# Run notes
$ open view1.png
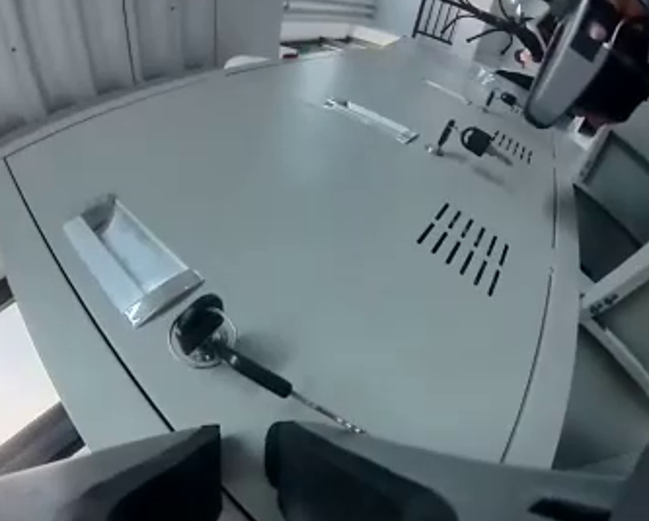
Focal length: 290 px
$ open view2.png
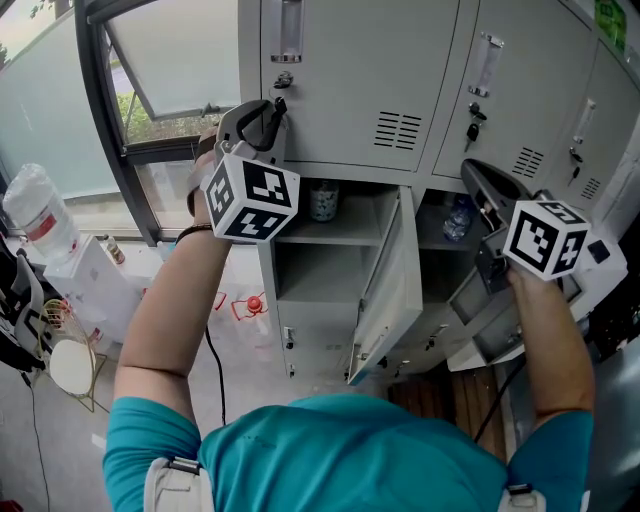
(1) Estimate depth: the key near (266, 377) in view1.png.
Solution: 11.3 cm
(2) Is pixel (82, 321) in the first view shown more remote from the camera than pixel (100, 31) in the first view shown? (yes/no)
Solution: No
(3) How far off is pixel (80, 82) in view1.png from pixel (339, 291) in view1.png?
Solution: 146.3 cm
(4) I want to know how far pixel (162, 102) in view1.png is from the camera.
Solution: 25.7 cm
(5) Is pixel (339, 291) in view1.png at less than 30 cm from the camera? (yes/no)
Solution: Yes
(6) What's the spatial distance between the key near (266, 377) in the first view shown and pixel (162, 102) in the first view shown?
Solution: 29.5 cm
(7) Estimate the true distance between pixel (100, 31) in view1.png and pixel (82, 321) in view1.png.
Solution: 145.3 cm
